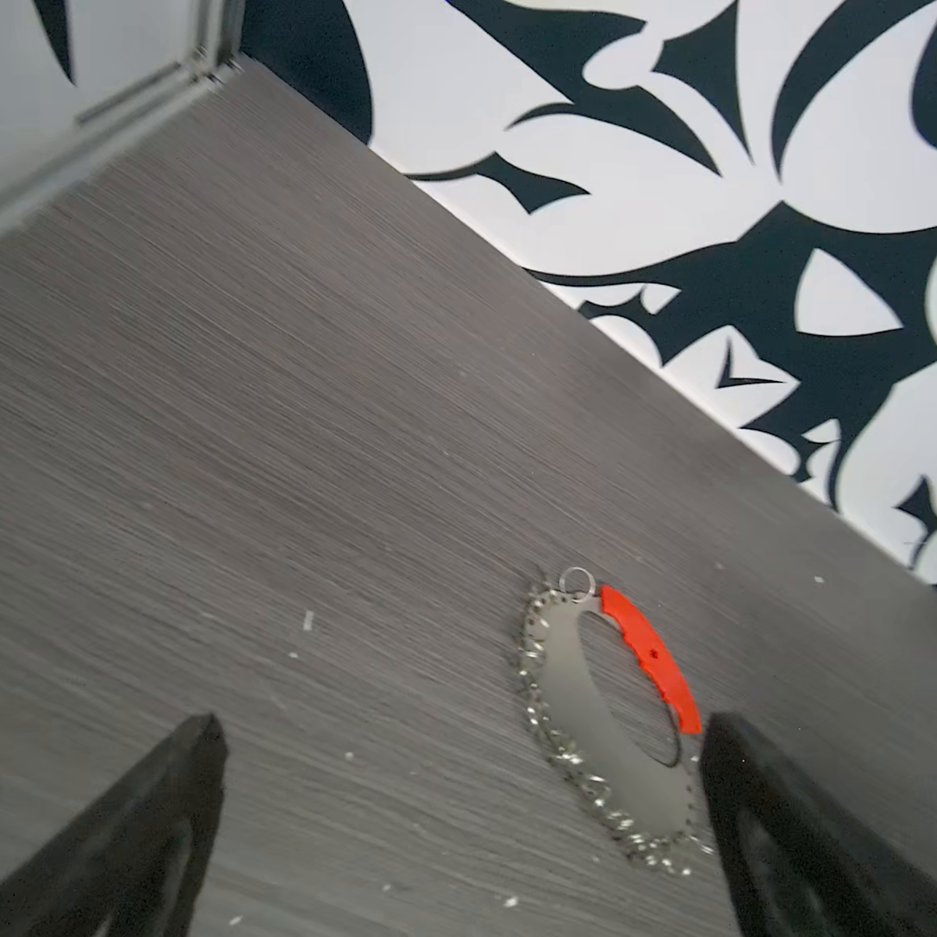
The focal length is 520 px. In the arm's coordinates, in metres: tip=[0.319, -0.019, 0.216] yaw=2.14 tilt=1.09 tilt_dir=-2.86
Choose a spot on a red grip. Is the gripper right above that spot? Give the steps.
Red grip: pixel (619, 610)
Where the gripper would land: (247, 776)
Error right in the picture ≈ 0.249 m
Error up in the picture ≈ 0.102 m
Picture right, in the arm's axes = (cos(yaw), sin(yaw)) = (cos(2.14), sin(2.14)) = (-0.539, 0.842)
Picture up, in the arm's axes = (-sin(yaw), cos(yaw)) = (-0.842, -0.539)
Move = error right · picture right + error up · picture up = 0.249 · (-0.539, 0.842) + 0.102 · (-0.842, -0.539) = (-0.220, 0.155) m
New position = tip + move = (0.319, -0.019) + (-0.220, 0.155) = (0.099, 0.136) m
Length of the move = √((-0.220)² + 0.155²) = 0.269 m
Lined up (within 0.02 m)? 0.269 ≥ 0.02, so no
